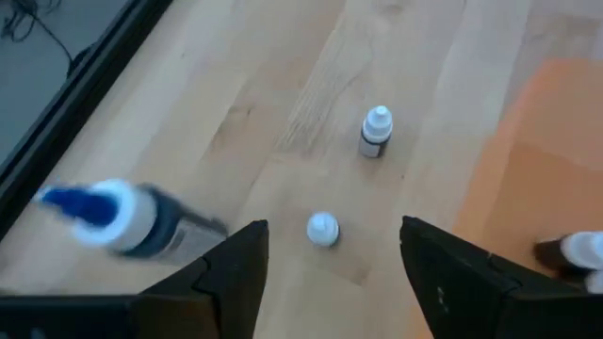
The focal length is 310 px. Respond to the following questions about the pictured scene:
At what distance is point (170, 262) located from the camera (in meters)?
0.16

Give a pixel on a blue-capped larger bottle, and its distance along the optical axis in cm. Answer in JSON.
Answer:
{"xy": [122, 216], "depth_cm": 11.7}

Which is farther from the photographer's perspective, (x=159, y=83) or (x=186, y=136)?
(x=159, y=83)

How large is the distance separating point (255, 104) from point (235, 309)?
187 millimetres

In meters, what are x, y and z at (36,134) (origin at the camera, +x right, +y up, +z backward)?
(-0.206, 0.030, -0.232)

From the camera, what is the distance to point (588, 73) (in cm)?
21.1

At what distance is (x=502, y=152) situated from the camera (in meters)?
0.20

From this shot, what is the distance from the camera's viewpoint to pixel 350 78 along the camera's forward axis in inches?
9.19

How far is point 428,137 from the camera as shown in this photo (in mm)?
210

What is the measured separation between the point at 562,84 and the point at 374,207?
159 millimetres

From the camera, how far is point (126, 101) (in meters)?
0.25

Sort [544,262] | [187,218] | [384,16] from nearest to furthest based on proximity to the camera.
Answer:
[187,218], [544,262], [384,16]

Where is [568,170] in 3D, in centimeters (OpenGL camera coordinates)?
(16.7, 0.1, -19.1)

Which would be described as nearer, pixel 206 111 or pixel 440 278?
pixel 440 278

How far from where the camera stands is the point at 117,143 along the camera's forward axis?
23.9 centimetres

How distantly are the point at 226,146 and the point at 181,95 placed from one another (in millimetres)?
64

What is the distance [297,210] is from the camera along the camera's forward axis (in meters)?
0.20

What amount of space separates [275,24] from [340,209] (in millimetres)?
170
